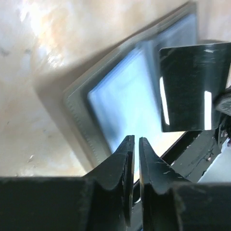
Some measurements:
Q: to reach the glossy black rectangular card at pixel (195, 86) do the jaws go right?
A: Yes
Q: What's the range from the camera to the glossy black rectangular card at pixel (195, 86)? Roughly is fine. Spell it out.
A: Seventeen centimetres
